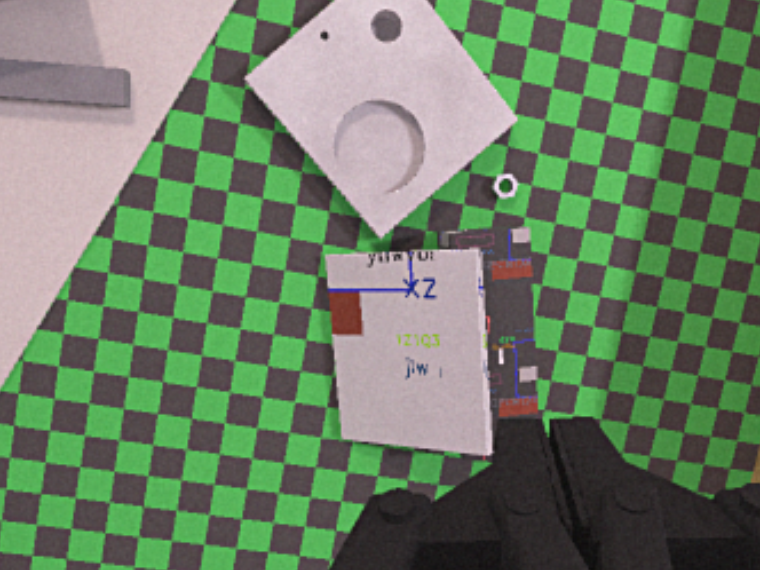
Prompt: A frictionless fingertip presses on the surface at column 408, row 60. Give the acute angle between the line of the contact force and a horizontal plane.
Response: 90°

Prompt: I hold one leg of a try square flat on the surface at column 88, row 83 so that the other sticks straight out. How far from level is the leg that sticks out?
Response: 90°

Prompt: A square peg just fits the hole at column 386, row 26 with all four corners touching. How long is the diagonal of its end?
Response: 1.6 cm

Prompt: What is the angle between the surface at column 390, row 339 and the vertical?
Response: 56°

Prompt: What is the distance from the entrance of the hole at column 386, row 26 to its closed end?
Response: 1.4 cm

